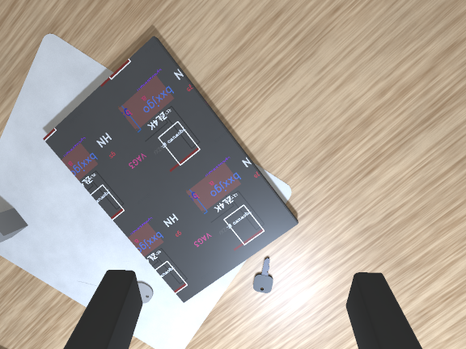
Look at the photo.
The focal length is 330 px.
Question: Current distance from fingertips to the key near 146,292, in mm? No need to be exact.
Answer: approximately 322 millimetres

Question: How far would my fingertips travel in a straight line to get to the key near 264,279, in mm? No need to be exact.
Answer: approximately 280 millimetres

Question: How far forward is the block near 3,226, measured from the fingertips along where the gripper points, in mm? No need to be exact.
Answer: approximately 209 millimetres

